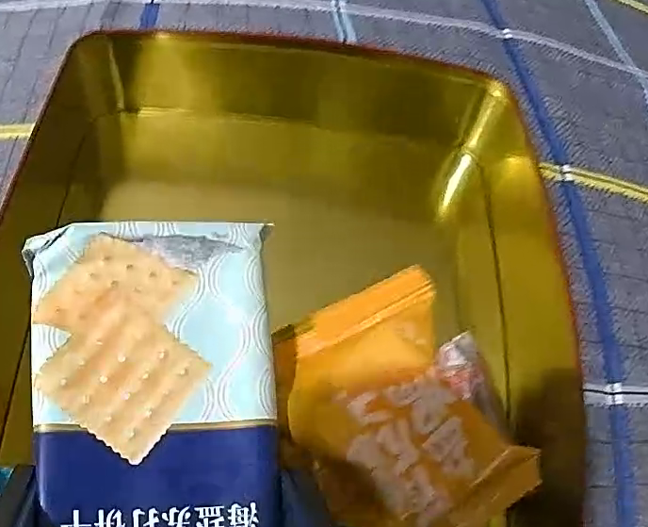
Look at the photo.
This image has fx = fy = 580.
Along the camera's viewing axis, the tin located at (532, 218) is 20 centimeters out.
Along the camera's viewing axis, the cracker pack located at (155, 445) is 10 centimeters out.
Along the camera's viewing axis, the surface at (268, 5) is 30 centimeters out.
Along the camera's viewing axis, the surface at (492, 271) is 23 centimeters out.
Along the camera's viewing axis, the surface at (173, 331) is 11 centimeters out.
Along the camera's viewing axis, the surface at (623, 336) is 23 centimeters out.
